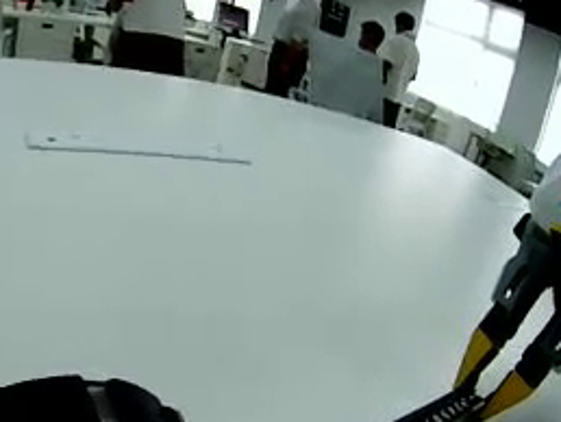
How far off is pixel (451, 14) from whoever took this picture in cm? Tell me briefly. Roughly 573.7 cm.
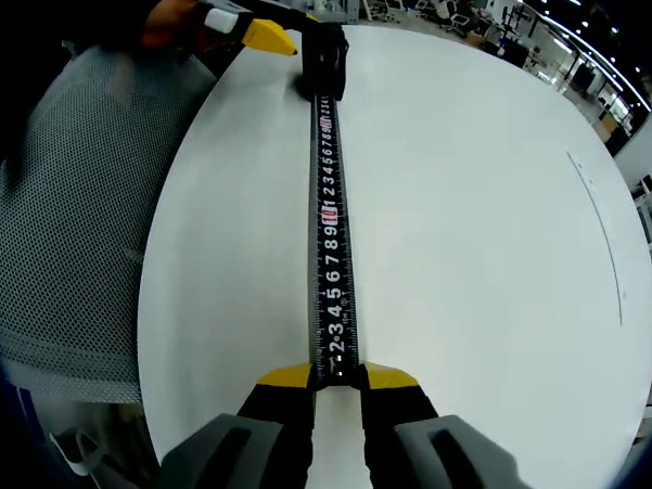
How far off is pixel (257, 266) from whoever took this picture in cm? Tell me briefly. Roughly 15.0 cm.
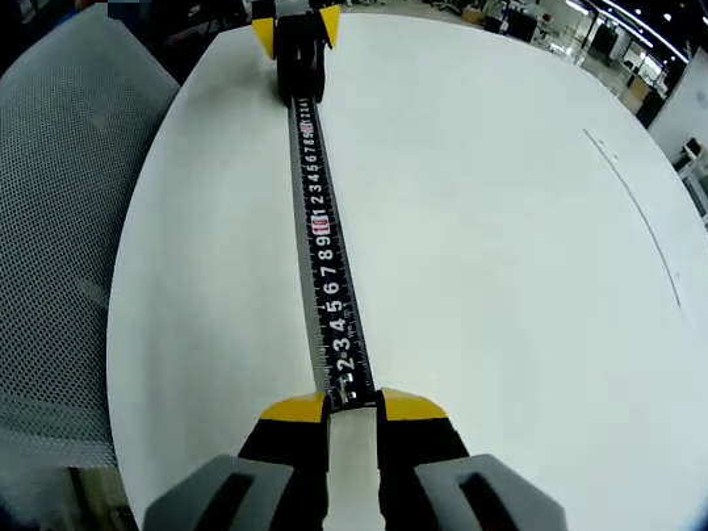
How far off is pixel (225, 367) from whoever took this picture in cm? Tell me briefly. Roughly 13.7 cm.
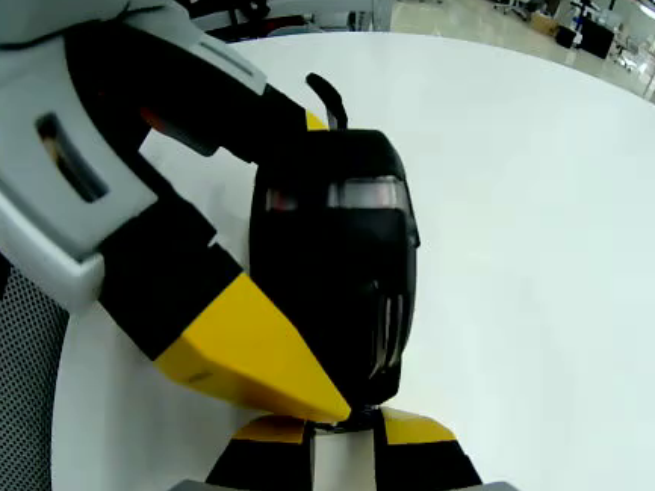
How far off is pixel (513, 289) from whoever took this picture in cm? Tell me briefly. Roughly 15.1 cm.
